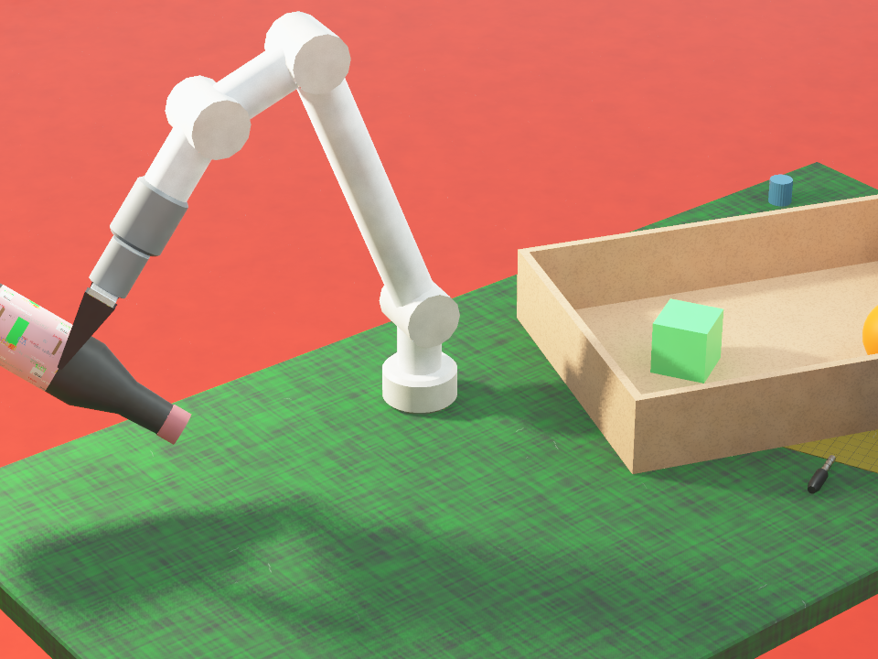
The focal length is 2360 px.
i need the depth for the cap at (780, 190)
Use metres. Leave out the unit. 2.52
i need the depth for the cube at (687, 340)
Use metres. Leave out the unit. 2.18
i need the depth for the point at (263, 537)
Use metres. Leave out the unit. 1.98
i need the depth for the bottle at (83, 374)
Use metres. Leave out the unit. 1.96
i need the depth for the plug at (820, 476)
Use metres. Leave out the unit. 2.04
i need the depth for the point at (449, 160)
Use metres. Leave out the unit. 4.12
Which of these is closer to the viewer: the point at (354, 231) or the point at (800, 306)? point at (800, 306)
